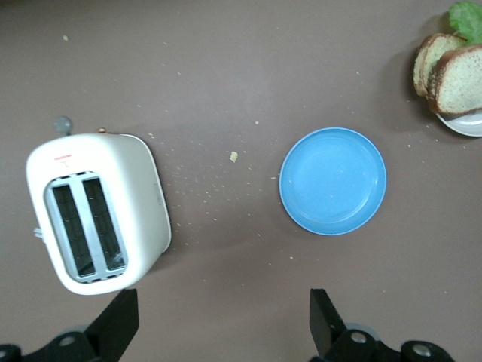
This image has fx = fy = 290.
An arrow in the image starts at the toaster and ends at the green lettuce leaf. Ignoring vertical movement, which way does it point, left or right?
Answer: Right
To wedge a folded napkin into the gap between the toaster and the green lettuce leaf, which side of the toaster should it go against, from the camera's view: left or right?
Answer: Right
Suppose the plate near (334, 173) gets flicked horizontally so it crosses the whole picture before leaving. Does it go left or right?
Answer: Left
